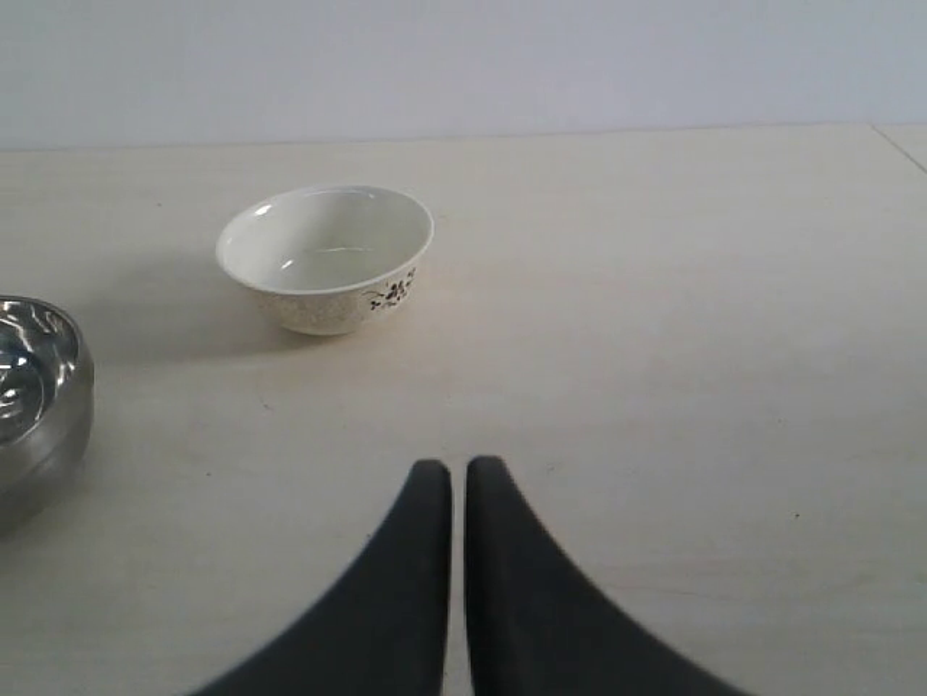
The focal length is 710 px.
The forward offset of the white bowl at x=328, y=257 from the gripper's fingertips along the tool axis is 357 mm.
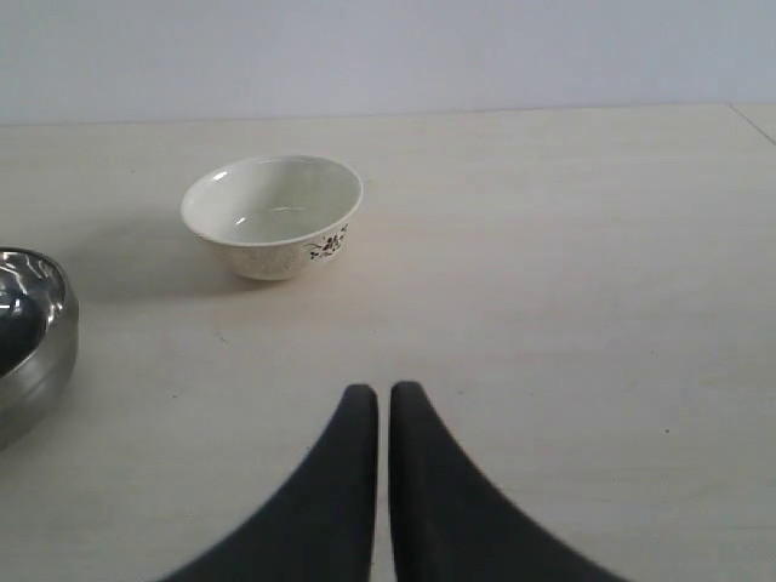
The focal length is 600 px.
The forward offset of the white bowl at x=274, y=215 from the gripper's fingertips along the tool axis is 357 mm.
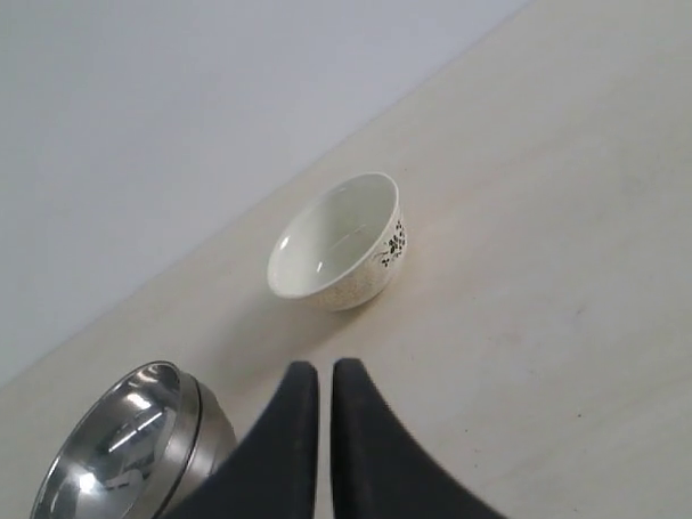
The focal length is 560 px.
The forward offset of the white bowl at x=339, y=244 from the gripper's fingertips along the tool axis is 359 mm.
